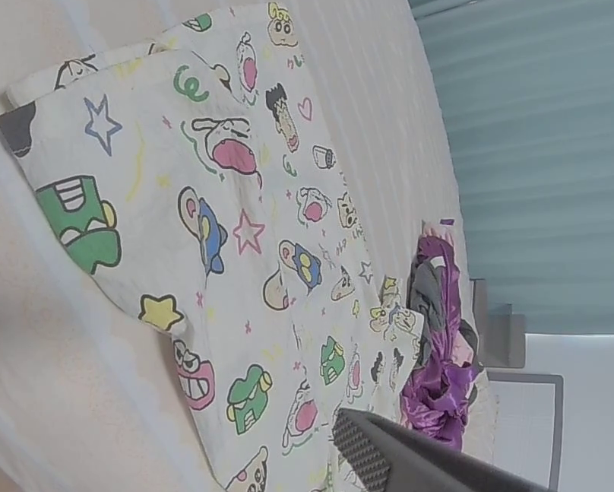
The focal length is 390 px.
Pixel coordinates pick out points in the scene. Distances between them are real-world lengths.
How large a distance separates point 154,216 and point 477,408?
1703mm

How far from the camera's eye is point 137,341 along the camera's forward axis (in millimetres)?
178

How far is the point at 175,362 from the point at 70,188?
108mm

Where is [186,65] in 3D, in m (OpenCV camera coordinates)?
(-0.064, -0.105, 0.207)

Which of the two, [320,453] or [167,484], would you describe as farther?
[320,453]

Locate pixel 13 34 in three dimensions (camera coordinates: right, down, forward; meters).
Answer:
(-0.123, -0.098, 0.127)

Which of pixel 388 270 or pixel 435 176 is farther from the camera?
pixel 435 176

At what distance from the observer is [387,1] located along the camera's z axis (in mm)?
902

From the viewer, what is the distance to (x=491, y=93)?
158.0 cm

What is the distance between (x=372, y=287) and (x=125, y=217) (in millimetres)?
364

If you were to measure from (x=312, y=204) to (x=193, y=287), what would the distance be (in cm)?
20.6

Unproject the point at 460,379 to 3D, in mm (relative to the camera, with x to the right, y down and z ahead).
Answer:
(293, 240, 742)

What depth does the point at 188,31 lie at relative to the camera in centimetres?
23.4

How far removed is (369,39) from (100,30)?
1.962 feet

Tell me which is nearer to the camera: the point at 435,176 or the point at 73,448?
the point at 73,448

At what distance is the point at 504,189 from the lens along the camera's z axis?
1.817m

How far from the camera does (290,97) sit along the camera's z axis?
367 millimetres

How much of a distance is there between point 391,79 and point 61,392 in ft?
2.550

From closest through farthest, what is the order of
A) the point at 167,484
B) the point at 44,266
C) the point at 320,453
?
the point at 44,266, the point at 167,484, the point at 320,453

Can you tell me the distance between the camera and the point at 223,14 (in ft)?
0.906

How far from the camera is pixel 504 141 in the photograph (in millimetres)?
1685

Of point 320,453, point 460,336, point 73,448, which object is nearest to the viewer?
point 73,448

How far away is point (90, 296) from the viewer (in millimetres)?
155
